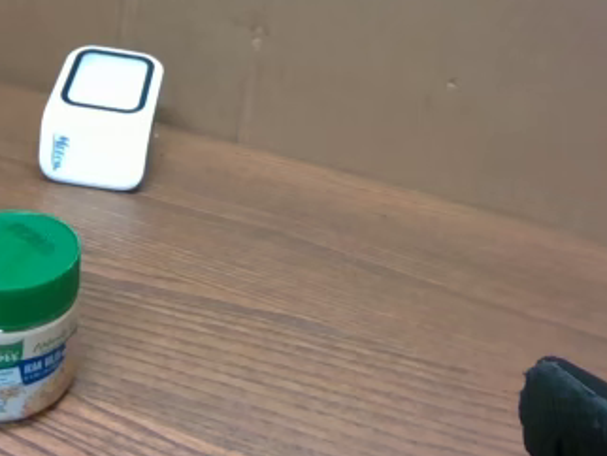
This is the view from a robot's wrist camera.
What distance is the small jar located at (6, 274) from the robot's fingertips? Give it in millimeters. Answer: ~198 millimeters.
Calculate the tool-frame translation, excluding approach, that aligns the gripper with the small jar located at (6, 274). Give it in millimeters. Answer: Left by 98 millimeters / down by 84 millimeters.
